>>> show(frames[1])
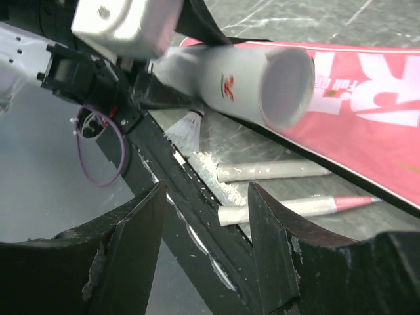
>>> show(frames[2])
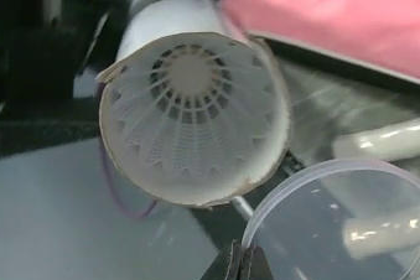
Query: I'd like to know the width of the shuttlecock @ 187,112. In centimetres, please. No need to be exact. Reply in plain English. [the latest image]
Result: The shuttlecock @ 187,112: about 7 cm.
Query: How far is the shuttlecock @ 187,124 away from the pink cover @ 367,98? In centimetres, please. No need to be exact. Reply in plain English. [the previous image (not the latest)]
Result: Roughly 28 cm in a straight line.
